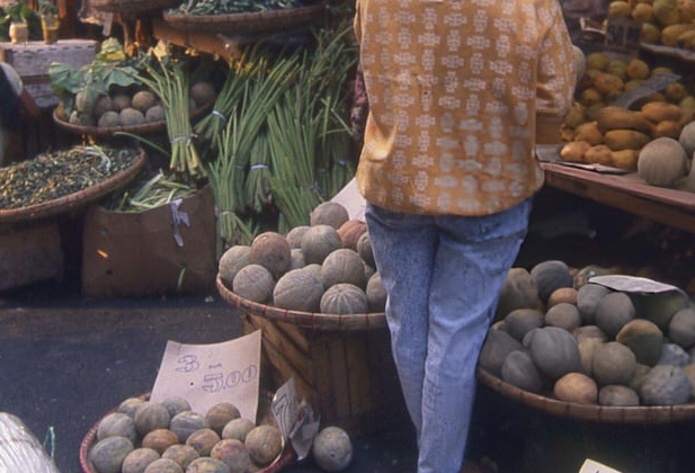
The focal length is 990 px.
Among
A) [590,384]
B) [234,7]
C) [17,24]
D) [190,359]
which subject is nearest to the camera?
[590,384]

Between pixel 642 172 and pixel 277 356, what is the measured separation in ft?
4.78

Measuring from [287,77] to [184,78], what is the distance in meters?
0.72

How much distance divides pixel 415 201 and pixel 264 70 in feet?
9.42

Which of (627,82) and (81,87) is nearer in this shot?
(627,82)

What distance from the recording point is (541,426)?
3197 millimetres

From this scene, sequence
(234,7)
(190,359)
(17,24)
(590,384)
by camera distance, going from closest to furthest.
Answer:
(590,384), (190,359), (234,7), (17,24)

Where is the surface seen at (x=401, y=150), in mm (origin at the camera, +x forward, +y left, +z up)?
(2842, -155, 250)

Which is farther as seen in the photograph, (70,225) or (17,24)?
(17,24)

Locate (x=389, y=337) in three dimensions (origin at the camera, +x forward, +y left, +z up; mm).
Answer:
(3551, -146, -355)

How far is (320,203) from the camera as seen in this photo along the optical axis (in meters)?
5.22

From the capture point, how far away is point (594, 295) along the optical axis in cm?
324

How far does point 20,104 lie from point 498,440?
3.94 meters

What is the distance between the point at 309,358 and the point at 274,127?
6.90 ft

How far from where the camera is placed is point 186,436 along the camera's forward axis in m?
3.49

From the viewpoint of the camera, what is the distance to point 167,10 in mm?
6103

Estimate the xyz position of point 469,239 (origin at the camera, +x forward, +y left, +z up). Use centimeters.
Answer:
(289, -35, -1)

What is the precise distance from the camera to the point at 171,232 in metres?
5.14

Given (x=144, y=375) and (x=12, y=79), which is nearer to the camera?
(x=144, y=375)

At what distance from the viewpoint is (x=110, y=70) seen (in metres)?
5.96

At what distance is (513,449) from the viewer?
11.4 feet

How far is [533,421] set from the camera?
10.6 feet

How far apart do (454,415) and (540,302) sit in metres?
0.61
